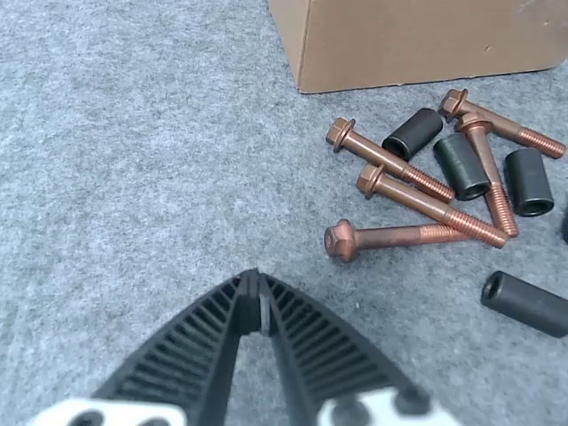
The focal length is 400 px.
I'd like the distance from the camera to the point at (201, 218).
[A] 31 cm
[B] 48 cm
[C] 20 cm
[C] 20 cm
I'd like the distance from the camera to the point at (488, 400).
[A] 48 cm
[B] 17 cm
[C] 28 cm
[B] 17 cm
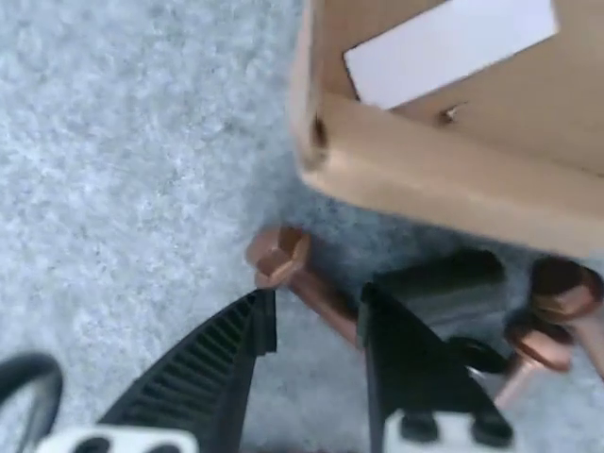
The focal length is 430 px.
I'd like the distance from the camera to the point at (393, 227).
[A] 50 cm
[B] 13 cm
[C] 25 cm
[D] 6 cm
[B] 13 cm
I'd like the distance from the camera to the point at (339, 41).
[A] 21 cm
[B] 10 cm
[B] 10 cm
